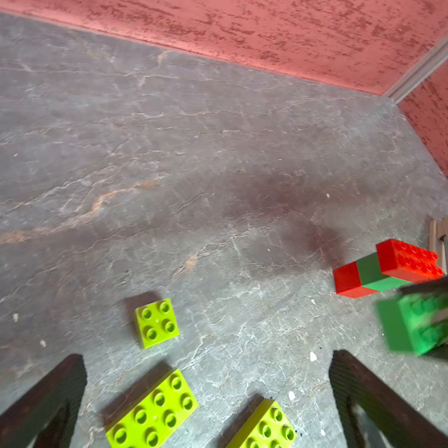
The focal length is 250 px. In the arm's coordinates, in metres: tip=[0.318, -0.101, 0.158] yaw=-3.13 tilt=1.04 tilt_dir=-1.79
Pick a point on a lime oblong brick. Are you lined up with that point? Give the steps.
Lime oblong brick: at (153, 411)
Where the gripper would land if lowered straight down: (145, 373)
Offset right in the image ≈ 0.006 m
Offset up in the image ≈ -0.023 m
Image right, in the arm's axes = (cos(yaw), sin(yaw)) = (cos(-3.13), sin(-3.13)) = (-1.000, -0.012)
Image up, in the arm's axes = (-sin(yaw), cos(yaw)) = (0.012, -1.000)
Move = offset right × image right + offset up × image up = 0.006 × (-1.000, -0.012) + (-0.023) × (0.012, -1.000) = (-0.006, 0.023) m
Target = tip + move = (0.318, -0.101) + (-0.006, 0.023) = (0.312, -0.078) m
Length of the move = √((-0.006)² + 0.023²) = 0.024 m
Lined up (within 0.02 m)? 0.024 ≥ 0.02, so no
